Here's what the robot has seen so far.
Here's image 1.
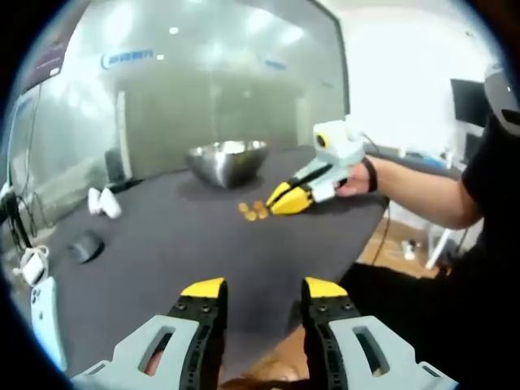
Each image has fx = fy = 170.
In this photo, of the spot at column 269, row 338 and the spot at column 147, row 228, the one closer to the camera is the spot at column 269, row 338.
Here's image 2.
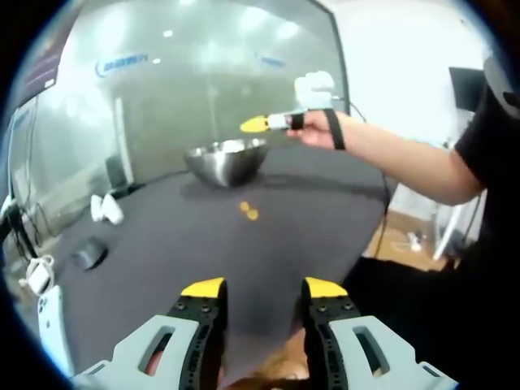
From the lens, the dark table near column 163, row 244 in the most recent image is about 8 inches away.
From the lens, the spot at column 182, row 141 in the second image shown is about 26 inches away.
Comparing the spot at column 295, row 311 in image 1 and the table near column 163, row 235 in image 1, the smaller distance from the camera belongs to the spot at column 295, row 311 in image 1.
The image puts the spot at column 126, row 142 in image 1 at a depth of 20 inches.
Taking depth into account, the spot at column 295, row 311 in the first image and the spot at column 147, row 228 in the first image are 10 inches apart.
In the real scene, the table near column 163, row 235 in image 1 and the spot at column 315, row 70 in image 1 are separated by 55 inches, point to point.
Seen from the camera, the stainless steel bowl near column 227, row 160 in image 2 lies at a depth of 12 inches.
